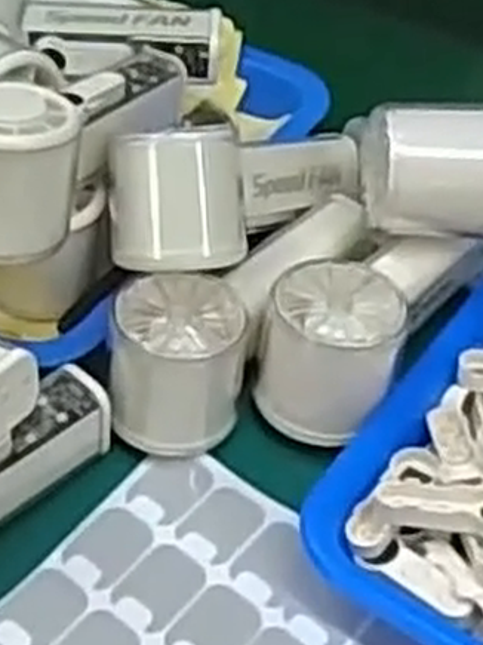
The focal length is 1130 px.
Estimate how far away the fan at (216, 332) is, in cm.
50.1
